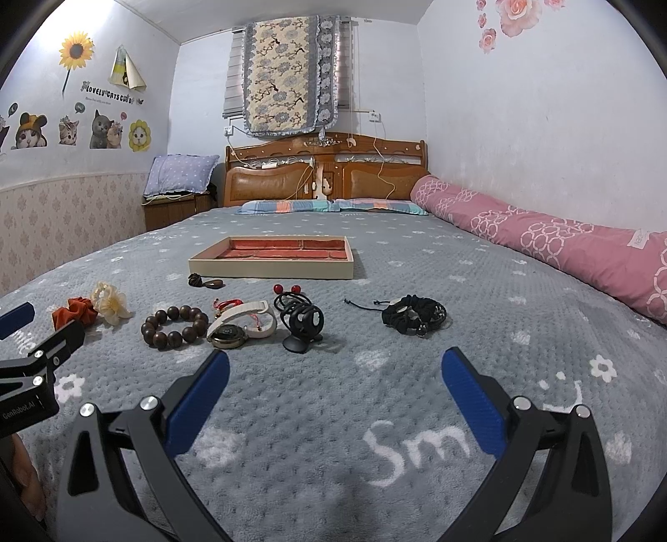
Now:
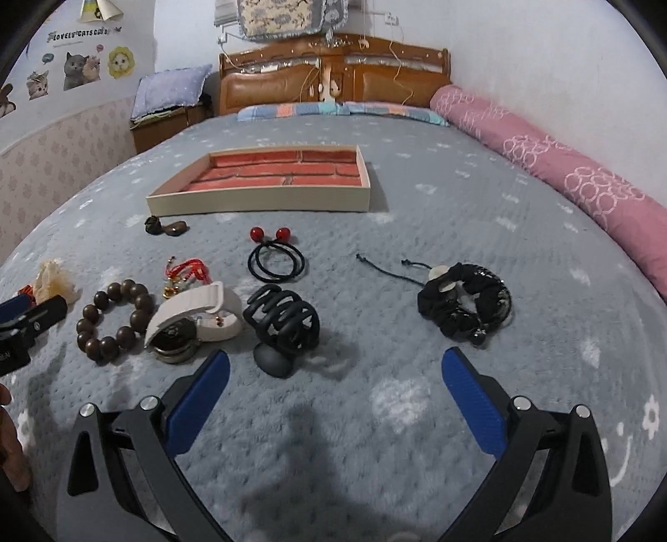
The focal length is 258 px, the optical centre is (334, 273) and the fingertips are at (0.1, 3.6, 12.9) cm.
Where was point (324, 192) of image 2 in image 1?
[321, 264]
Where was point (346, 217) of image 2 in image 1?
[337, 282]
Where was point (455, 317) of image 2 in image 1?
[405, 321]
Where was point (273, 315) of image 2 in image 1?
[298, 311]
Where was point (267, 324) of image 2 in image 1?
[295, 316]
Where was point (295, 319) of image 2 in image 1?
[311, 313]
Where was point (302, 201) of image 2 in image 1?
[306, 272]
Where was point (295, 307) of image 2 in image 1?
[311, 308]
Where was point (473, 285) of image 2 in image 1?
[418, 306]
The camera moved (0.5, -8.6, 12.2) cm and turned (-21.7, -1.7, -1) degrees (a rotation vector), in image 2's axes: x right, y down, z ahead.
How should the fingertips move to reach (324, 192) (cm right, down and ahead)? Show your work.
Same point in image 1: (321, 264)
Lens distortion: too large to triangulate
Depth ≈ 30.2 cm
Right of the camera ≈ -1.3 cm
Down from the camera ≈ -9.9 cm
Offset = (right, down, depth) − fingertips = (-1.3, -9.9, 30.2) − (0.1, 3.6, 12.9) = (-1.4, -13.5, 17.3) cm
Is that point where the fingertips would close? no
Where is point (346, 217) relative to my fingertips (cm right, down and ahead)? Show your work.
Same point in image 1: (337, 282)
Lens distortion: small
Corrected for the turn = (337, 282) rotated by (21.7, 1.7, 1) degrees = (346, 181)
Parallax in y = 181 − 217 = -36 px
Pixels from centre = 181 − 273 = -92 px
Depth = (focal length × move down − pixels from centre × move ahead) ÷ parallax = (258 × (-8.6) − (-92) × 12.2) ÷ (-36) = (-2218.8 − (-1122.4)) ÷ (-36) = -1096.4 ÷ (-36) = 30.5 cm
Right of the camera ≈ 1.4 cm
Down from the camera ≈ -6.8 cm
Offset = (right, down, depth) − fingertips = (1.4, -6.8, 30.5) − (0.1, 3.6, 12.9) = (1.3, -10.4, 17.6) cm
Is that point where the fingertips would close? no
